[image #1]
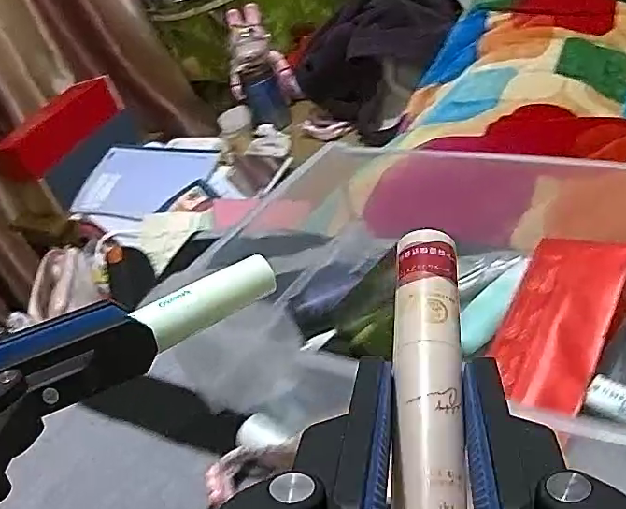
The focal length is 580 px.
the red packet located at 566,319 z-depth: 0.246 metres.
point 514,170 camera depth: 0.290 metres.
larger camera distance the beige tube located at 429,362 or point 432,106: Point 432,106.
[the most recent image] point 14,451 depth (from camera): 0.125 metres.
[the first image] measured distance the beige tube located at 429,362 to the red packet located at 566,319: 0.157 metres.
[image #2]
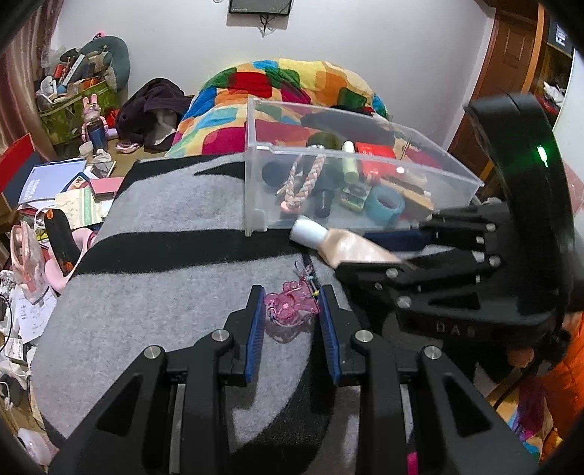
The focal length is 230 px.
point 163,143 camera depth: 0.733 metres.
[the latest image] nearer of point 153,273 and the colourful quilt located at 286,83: Point 153,273.
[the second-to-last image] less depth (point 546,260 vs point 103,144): Point 546,260.
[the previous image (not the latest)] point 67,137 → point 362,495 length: 1.199 metres.
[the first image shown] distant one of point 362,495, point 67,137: Point 67,137.
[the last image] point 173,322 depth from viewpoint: 0.118 metres.
